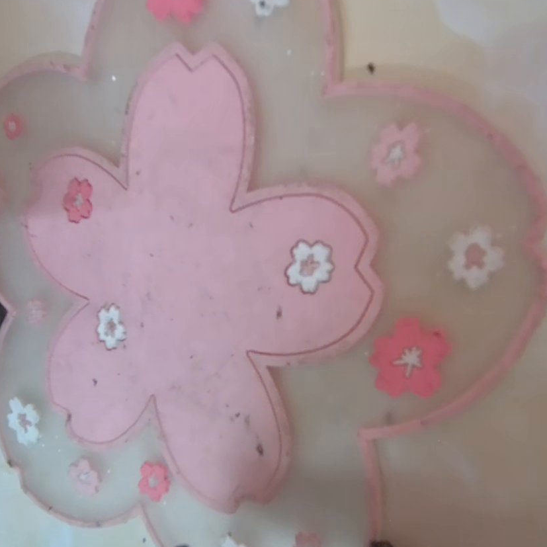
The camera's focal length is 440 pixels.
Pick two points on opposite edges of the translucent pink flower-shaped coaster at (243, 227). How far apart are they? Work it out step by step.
Physical size ~ 13.9 cm
Edges: (52, 512), (353, 81)
Apparent size = sqrt((353 - 52)**2 + (512 - 81)**2) = 526 px
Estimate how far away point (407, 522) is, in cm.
9.3
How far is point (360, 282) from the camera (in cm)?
9.1
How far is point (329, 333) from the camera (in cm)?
9.5
